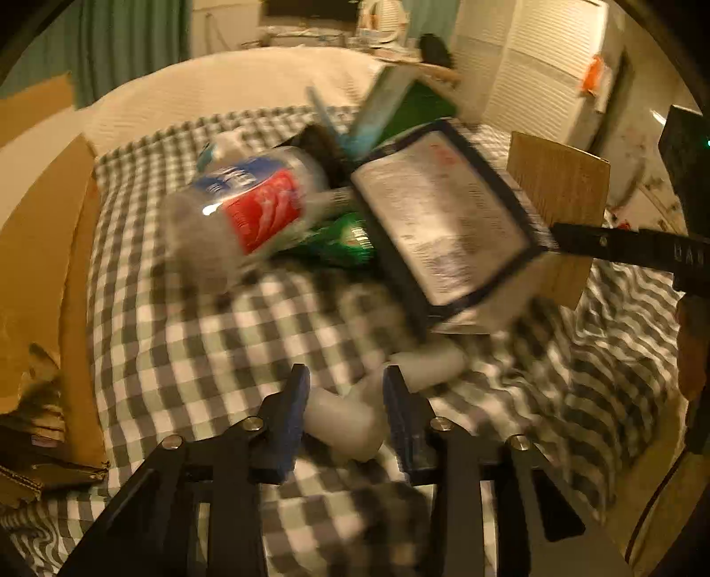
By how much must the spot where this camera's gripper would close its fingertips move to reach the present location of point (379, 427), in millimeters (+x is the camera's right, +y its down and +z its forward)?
(14, 16, -28)

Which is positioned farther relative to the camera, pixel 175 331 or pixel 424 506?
pixel 175 331

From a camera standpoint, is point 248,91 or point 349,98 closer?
point 248,91

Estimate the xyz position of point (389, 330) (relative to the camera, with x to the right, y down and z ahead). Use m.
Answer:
(0.023, 0.014, 0.140)

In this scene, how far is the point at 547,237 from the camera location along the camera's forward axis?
0.326 ft

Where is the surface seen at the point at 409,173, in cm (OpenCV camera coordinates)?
(3.8, -7.7, 14.6)

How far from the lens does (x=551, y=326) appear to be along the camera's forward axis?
154mm

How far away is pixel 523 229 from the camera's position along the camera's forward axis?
10.7 cm

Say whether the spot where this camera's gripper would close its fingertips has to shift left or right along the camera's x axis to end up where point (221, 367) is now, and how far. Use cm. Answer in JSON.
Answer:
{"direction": "left", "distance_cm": 5.7}

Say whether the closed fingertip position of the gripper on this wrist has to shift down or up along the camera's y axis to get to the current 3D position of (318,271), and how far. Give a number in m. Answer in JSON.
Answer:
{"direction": "up", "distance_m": 0.053}

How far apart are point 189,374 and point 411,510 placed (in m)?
0.112

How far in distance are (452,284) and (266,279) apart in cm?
9.8

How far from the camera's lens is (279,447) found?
0.228 feet

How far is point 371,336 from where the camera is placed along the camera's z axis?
13.8cm

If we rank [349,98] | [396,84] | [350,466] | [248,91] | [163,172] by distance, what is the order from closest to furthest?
1. [350,466]
2. [396,84]
3. [163,172]
4. [248,91]
5. [349,98]

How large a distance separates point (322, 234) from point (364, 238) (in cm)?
2.4

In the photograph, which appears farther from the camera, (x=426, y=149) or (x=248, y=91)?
(x=248, y=91)

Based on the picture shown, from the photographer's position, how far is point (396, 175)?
148mm

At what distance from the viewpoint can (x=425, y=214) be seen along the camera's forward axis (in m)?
0.138

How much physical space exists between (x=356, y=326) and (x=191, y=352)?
8.4cm

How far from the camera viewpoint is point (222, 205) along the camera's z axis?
105 mm

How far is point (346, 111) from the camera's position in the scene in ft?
0.958

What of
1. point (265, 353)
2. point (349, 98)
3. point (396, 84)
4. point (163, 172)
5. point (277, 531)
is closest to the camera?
point (277, 531)

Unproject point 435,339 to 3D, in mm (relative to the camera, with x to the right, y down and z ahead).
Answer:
(48, 19, 138)

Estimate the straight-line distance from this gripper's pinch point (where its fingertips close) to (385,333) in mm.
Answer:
30

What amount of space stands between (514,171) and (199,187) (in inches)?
7.57

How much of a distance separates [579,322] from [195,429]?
0.882 feet
